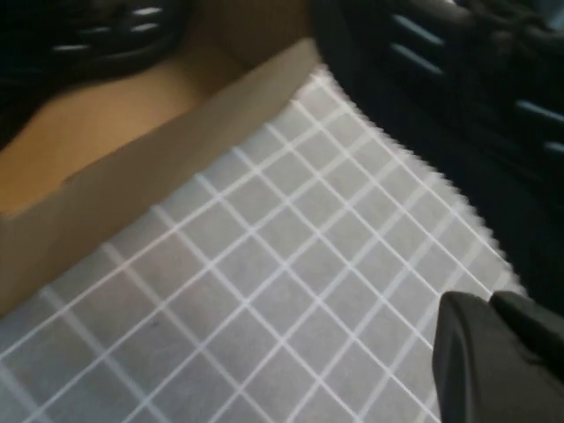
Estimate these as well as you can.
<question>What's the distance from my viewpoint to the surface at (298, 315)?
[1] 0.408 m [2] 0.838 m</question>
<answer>1</answer>
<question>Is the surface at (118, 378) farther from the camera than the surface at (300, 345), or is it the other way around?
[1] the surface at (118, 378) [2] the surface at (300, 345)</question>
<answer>2</answer>
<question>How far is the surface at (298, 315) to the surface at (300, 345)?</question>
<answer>0.023 m</answer>
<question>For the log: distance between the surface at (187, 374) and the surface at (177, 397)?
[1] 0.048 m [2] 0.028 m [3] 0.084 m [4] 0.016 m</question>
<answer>4</answer>
